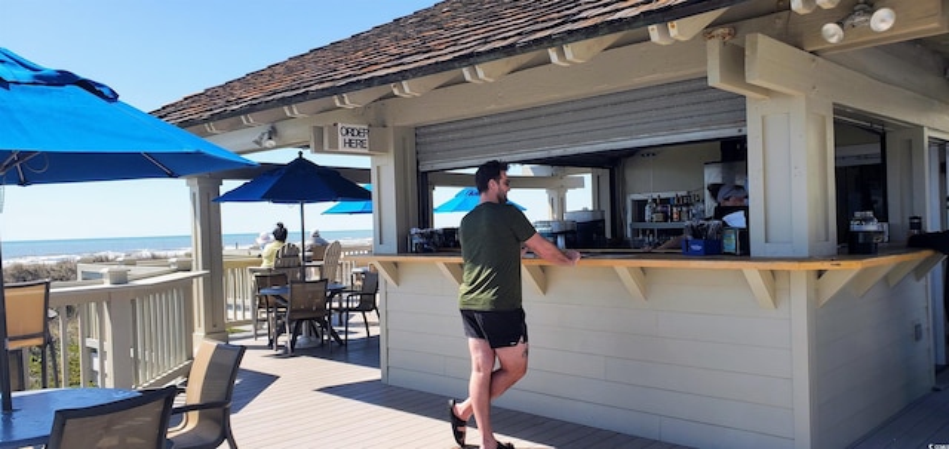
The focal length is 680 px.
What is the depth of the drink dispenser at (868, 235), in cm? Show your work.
Edge pixels: (866, 211), (866, 254)
Physical size ≈ 24.3 cm
Size in pixels = 254 - 211 = 43 px
Distance from the camera = focal length · physical size / size in pixels = 680 · 24.3 / 43 = 384.3 cm
